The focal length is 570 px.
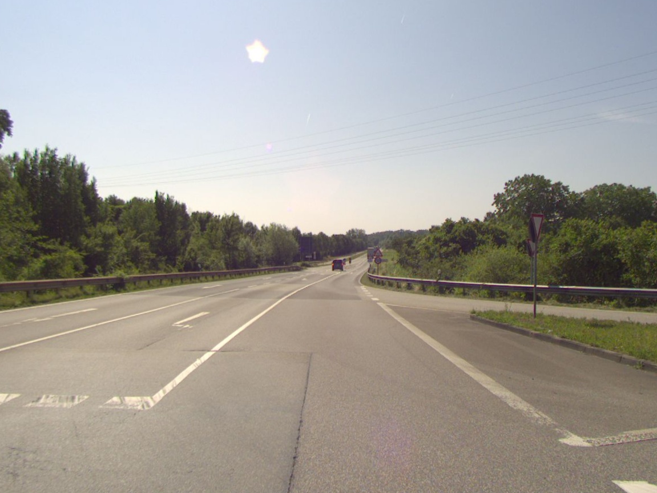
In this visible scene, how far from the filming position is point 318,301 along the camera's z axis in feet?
69.8

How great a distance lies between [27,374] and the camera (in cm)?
704

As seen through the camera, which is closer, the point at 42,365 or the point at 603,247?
the point at 42,365

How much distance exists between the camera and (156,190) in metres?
74.6

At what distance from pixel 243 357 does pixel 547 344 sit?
5653mm

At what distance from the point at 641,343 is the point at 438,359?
139 inches

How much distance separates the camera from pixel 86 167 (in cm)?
5806

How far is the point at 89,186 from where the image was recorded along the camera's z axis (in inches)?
2360

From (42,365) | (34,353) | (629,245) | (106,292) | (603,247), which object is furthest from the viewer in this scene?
(603,247)

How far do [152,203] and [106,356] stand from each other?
6852cm

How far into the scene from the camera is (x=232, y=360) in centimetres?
836

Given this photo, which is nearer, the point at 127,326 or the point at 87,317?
the point at 127,326

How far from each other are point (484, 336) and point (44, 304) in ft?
45.9

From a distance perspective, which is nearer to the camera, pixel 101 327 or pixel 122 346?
pixel 122 346

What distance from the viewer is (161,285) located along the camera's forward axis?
30626mm

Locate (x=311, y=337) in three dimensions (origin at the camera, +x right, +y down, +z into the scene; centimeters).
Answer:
(-34, 174, 1114)

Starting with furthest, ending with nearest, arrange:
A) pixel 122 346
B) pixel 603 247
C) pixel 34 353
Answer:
pixel 603 247, pixel 122 346, pixel 34 353

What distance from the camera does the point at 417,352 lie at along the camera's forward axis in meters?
9.50

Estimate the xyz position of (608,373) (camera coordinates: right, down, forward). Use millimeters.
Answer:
(3805, 1666, 7814)

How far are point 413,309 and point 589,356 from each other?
9.12 meters

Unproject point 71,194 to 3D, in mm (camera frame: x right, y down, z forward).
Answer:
(-22244, -4321, 48389)

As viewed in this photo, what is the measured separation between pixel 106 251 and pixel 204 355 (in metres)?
43.9

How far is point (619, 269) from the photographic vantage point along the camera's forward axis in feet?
97.8
